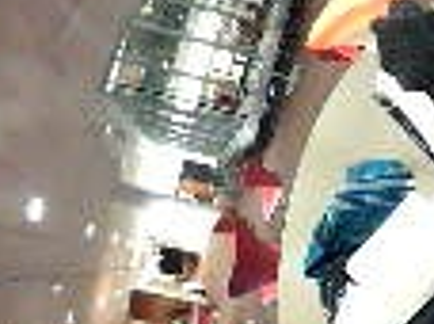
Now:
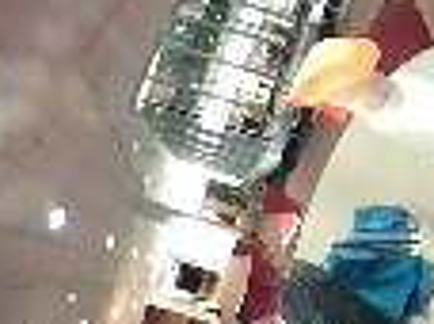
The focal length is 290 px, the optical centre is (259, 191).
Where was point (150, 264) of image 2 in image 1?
[131, 250]
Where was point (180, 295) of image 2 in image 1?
[164, 278]
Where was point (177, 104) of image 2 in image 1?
[147, 85]
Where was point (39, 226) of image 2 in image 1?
[20, 220]
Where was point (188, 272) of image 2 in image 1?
[169, 255]
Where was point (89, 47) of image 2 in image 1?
[57, 31]
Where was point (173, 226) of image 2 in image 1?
[151, 210]
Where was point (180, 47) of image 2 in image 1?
[149, 27]
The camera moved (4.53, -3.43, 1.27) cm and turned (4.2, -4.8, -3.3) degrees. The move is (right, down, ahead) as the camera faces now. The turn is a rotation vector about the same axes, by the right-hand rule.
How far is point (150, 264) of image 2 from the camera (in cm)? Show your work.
In image 1: (131, 250)
Lens distortion: too large to triangulate
Depth by eye ~ 578.3 cm
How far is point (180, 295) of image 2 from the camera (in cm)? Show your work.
In image 1: (164, 278)
Lens distortion: too large to triangulate
Depth by eye ~ 579.6 cm
